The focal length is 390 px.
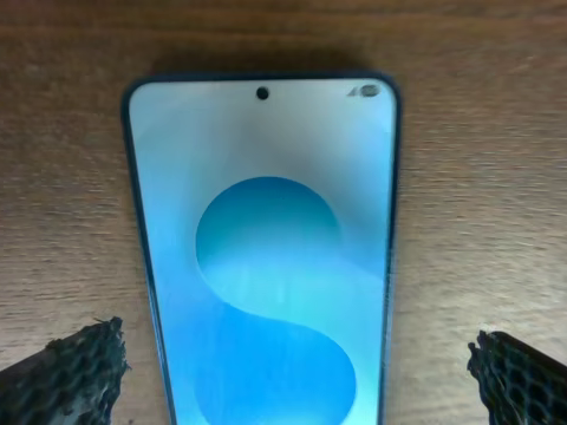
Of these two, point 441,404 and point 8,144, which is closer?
point 8,144

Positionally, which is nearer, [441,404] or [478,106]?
[478,106]

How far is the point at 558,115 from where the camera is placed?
0.115m

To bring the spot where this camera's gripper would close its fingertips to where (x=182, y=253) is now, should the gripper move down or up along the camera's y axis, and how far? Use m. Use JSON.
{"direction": "up", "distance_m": 0.022}

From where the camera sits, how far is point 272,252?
118 millimetres

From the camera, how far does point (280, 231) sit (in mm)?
115

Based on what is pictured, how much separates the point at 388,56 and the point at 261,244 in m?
0.067

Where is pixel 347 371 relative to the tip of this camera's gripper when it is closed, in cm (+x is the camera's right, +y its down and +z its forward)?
(1.8, 2.1, 3.6)

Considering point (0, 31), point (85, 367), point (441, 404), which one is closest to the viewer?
point (85, 367)

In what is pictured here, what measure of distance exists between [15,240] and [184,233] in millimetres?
56

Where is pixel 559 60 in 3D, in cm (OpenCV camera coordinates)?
(8.3, -4.6, 11.0)

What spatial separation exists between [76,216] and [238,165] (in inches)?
2.18

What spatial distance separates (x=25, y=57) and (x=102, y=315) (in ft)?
0.270

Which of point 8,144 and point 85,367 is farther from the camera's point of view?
point 8,144

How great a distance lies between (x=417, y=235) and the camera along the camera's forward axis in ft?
0.414

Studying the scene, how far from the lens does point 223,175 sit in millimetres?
110

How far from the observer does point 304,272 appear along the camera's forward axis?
0.394ft

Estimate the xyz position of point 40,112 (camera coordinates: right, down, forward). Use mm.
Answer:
(-70, -29, 114)

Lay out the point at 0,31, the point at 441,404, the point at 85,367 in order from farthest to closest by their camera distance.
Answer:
the point at 441,404
the point at 0,31
the point at 85,367

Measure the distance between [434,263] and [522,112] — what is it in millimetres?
56

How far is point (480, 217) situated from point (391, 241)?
33mm

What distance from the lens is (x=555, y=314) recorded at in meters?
0.136

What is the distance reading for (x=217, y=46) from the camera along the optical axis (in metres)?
0.109

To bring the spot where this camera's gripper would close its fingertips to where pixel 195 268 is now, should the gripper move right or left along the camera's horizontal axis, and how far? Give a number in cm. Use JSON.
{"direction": "left", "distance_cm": 3.2}

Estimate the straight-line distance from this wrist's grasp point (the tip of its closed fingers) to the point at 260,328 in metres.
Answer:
0.033

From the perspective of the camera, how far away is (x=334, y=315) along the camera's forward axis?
12.5cm

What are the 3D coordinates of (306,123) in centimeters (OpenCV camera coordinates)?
(0.6, -2.4, 10.6)
